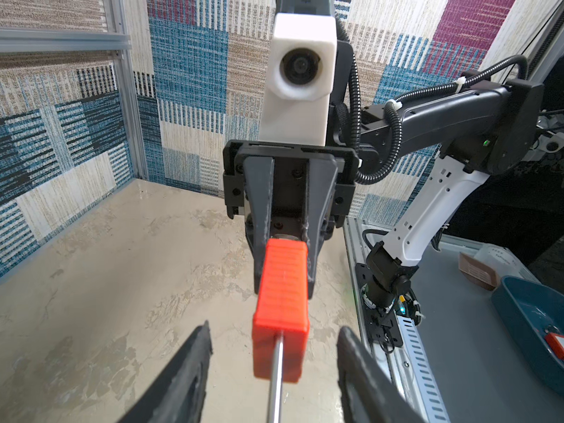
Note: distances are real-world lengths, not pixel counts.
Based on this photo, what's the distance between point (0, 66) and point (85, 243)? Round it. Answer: 35 centimetres
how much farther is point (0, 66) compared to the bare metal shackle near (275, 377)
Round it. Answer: 32 centimetres
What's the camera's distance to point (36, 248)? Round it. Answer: 53 centimetres
